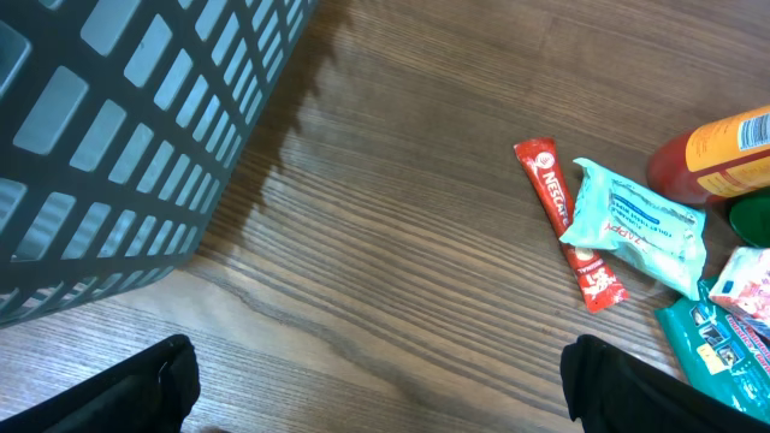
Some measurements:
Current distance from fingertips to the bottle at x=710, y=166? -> 0.313 metres
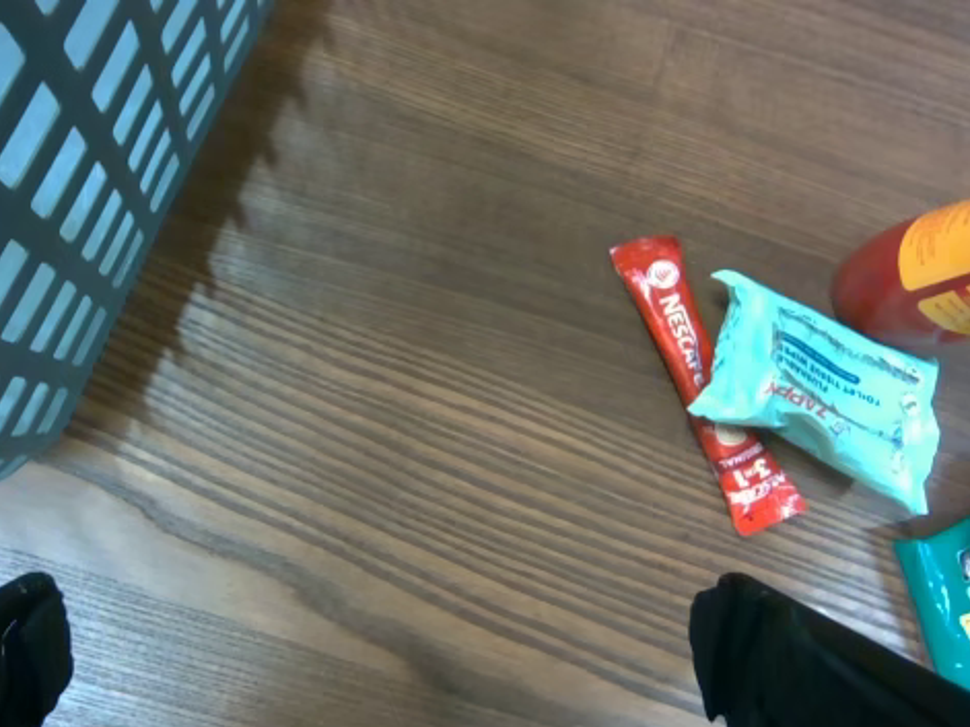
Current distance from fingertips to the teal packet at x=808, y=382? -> 0.283 metres
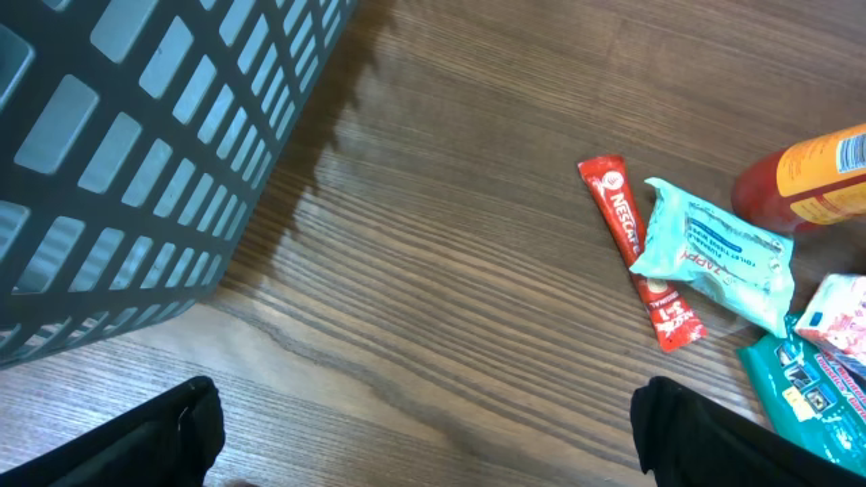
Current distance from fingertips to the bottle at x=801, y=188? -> 0.313 metres
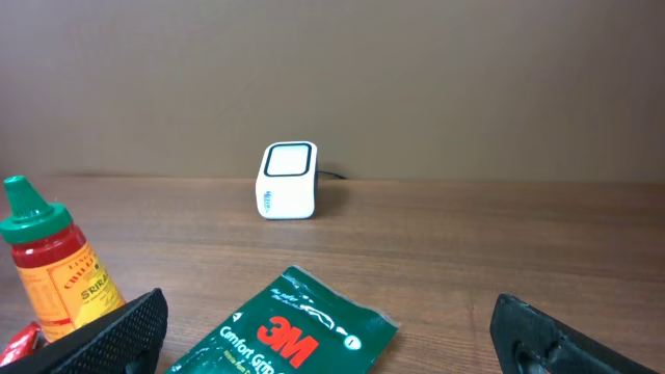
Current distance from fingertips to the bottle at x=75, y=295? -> 0.260 metres
